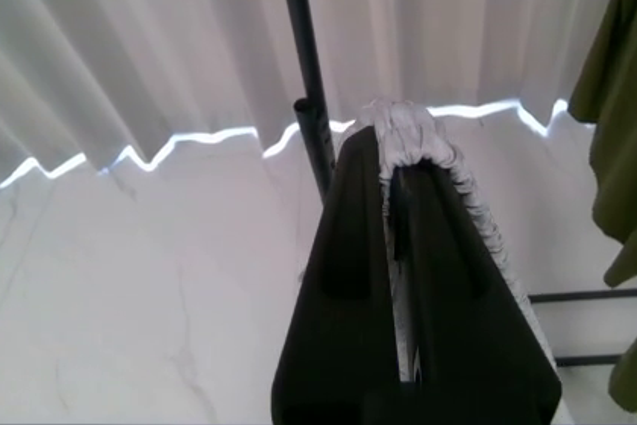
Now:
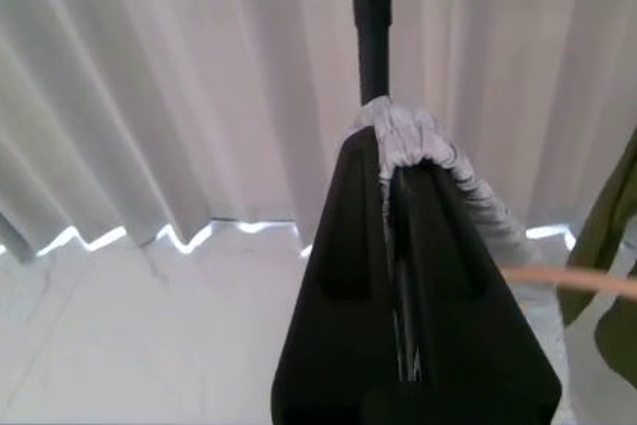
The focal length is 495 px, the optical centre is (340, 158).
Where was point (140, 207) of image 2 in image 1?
[98, 132]
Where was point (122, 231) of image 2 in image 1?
[82, 157]
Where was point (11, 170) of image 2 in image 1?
out of view
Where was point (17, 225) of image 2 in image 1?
out of view
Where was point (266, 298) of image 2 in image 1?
[233, 200]
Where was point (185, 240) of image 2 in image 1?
[147, 158]
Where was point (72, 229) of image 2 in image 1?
[31, 160]
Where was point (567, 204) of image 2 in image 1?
[515, 75]
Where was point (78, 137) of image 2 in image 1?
[19, 54]
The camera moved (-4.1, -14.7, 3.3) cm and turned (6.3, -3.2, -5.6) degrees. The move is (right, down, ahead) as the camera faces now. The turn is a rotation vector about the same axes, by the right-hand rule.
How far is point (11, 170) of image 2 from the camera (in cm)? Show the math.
Match in image 1: out of view, so can't triangulate
Estimated depth ≈ 143.4 cm
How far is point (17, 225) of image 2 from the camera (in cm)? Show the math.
Match in image 1: out of view, so can't triangulate
Estimated depth ≈ 155.9 cm
